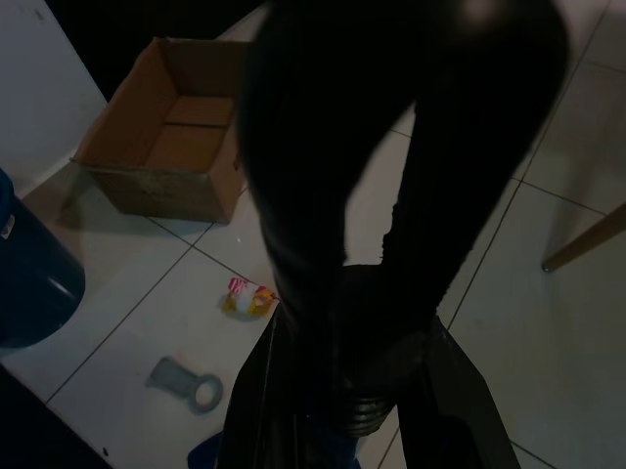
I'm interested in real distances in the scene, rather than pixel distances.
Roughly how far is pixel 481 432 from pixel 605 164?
116.3 centimetres

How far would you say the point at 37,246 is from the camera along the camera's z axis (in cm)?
73.7

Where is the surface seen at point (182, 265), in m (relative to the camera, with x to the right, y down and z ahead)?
(-0.289, 0.074, 0.879)

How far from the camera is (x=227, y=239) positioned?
2.982ft

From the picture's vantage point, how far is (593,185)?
938mm

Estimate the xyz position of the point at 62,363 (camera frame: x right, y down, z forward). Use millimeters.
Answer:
(-499, 263, 786)

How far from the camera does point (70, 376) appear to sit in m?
0.772

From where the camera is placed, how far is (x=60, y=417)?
0.734 m

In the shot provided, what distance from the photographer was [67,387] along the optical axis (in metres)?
0.762

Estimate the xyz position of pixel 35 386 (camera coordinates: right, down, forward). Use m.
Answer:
(-0.537, 0.299, 0.767)

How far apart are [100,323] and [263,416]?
2.915 feet

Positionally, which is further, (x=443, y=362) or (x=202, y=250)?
(x=202, y=250)

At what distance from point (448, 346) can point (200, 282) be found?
0.829 metres

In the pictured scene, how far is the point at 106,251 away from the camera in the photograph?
0.906 metres

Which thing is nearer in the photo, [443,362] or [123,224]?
[443,362]

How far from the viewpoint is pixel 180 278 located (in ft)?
2.831

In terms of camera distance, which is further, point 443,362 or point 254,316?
point 254,316

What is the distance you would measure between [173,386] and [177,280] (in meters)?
0.221

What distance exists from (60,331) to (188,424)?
34.9 centimetres

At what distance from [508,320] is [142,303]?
75.6 cm

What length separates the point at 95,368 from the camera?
777mm
